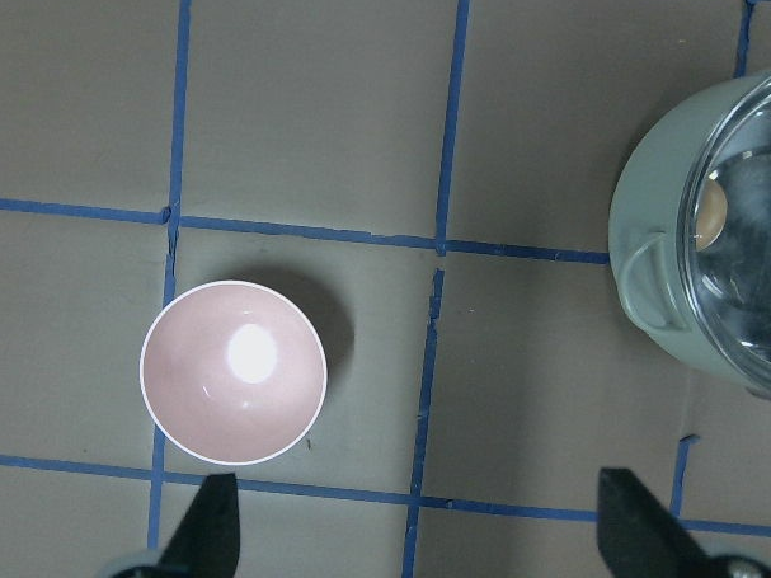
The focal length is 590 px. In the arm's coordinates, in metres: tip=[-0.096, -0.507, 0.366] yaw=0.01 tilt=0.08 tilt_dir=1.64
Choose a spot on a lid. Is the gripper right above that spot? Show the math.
Lid: pixel (724, 229)
Spot straight below the gripper: (387, 323)
Offset right in the image ≈ 0.274 m
Offset up in the image ≈ 0.076 m
Image right, in the arm's axes = (cos(yaw), sin(yaw)) = (cos(0.01), sin(0.01)) = (1.000, 0.010)
Image up, in the arm's axes = (-sin(yaw), cos(yaw)) = (-0.010, 1.000)
Move = offset right · image right + offset up · image up = 0.274 · (1.000, 0.010) + 0.076 · (-0.010, 1.000) = (0.273, 0.079) m
New position = tip + move = (-0.096, -0.507) + (0.273, 0.079) = (0.177, -0.428) m
Length of the move = √(0.273² + 0.079²) = 0.284 m
Lined up (within 0.02 m)? 0.284 ≥ 0.02, so no
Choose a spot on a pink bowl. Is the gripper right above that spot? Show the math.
Pink bowl: pixel (233, 369)
Spot straight below the gripper: (387, 323)
Offset right in the image ≈ -0.139 m
Offset up in the image ≈ -0.038 m
Image right, in the arm's axes = (cos(yaw), sin(yaw)) = (cos(0.01), sin(0.01)) = (1.000, 0.010)
Image up, in the arm's axes = (-sin(yaw), cos(yaw)) = (-0.010, 1.000)
Move = offset right · image right + offset up · image up = -0.139 · (1.000, 0.010) + (-0.038) · (-0.010, 1.000) = (-0.139, -0.039) m
New position = tip + move = (-0.096, -0.507) + (-0.139, -0.039) = (-0.235, -0.546) m
Length of the move = √((-0.139)² + (-0.039)²) = 0.144 m
Lined up (within 0.02 m)? 0.144 ≥ 0.02, so no
